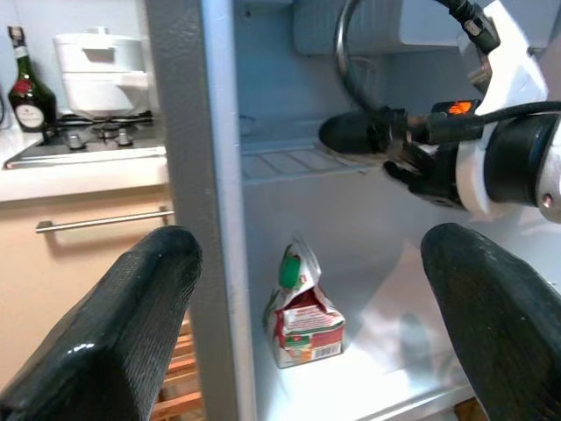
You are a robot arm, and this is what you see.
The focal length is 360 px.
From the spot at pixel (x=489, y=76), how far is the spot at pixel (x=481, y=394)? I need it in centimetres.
17.1 cm
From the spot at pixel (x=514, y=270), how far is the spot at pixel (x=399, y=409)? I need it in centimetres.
27.4 cm
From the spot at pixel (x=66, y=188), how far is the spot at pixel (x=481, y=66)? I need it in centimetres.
56.6 cm
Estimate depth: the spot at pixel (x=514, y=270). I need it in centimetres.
7.0 cm
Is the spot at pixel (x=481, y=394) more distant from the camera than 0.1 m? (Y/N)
N
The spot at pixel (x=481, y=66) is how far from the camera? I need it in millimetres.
192 mm
